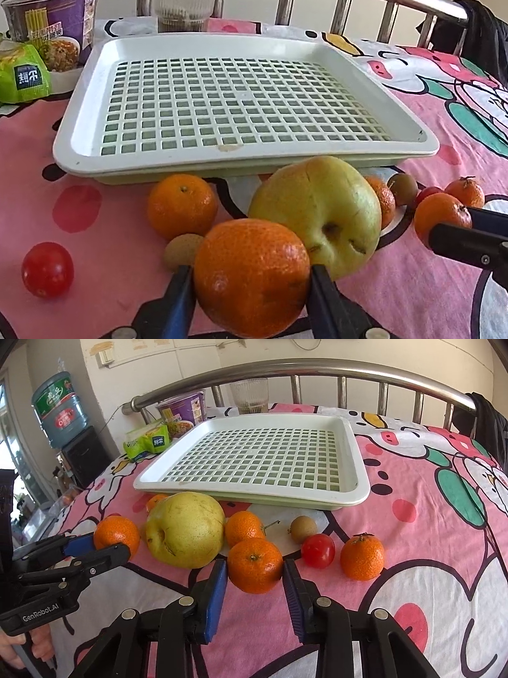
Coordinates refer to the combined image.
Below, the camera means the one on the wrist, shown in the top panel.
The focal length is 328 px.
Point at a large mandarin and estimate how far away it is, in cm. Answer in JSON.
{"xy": [251, 279], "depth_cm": 10.4}
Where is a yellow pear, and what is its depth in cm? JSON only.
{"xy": [321, 212], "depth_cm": 14.8}
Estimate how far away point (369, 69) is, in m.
0.462
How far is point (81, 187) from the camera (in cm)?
21.1
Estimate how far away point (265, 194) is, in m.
0.160
